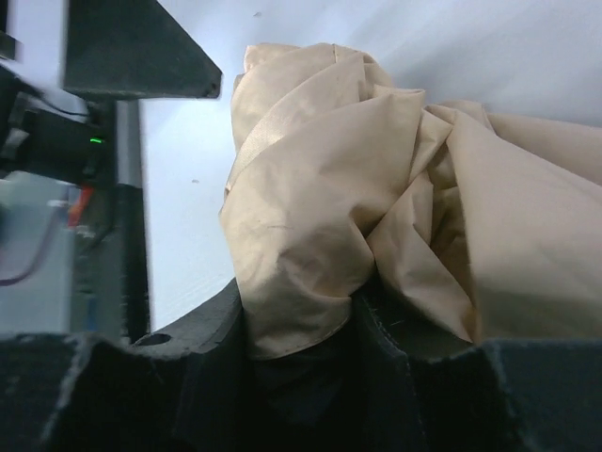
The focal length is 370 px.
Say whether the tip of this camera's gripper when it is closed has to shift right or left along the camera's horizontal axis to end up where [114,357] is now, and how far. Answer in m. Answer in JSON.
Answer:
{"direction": "left", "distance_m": 0.020}

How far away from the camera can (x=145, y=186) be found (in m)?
0.327

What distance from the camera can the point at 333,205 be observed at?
0.099 metres

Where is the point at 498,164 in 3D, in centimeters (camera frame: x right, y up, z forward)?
(5.9, 2.0, 11.1)

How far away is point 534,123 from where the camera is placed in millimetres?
124

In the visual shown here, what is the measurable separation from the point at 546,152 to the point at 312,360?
0.333ft

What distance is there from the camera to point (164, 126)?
32.5cm

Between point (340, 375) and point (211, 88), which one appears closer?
point (340, 375)

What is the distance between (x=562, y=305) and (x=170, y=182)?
0.273 metres

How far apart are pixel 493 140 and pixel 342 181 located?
2.04 inches

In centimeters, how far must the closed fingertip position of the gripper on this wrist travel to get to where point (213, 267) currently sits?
10.5

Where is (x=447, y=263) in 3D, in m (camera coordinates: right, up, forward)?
(0.046, -0.011, 0.119)

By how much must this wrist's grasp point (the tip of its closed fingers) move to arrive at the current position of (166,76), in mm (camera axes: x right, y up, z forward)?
(-62, 88, 21)

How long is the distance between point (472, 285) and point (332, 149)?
57 mm

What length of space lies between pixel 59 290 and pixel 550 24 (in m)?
0.456

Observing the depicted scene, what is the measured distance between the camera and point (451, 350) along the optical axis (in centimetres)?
6.7

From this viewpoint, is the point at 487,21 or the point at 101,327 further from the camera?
the point at 101,327

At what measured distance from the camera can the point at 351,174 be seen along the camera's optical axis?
106 millimetres

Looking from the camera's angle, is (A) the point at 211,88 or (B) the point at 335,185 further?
(A) the point at 211,88

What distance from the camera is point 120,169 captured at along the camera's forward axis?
0.351 meters

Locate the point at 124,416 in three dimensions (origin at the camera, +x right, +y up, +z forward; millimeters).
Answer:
(-21, -22, 44)

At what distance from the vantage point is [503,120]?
0.131 meters

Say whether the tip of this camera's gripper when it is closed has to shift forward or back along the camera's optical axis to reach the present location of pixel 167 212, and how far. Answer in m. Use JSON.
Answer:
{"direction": "forward", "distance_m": 0.141}

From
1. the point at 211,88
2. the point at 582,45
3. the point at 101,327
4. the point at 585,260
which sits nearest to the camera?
the point at 585,260

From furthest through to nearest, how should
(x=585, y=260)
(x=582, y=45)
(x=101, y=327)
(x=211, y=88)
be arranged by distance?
(x=101, y=327)
(x=211, y=88)
(x=582, y=45)
(x=585, y=260)

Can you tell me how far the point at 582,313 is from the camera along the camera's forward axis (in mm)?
94
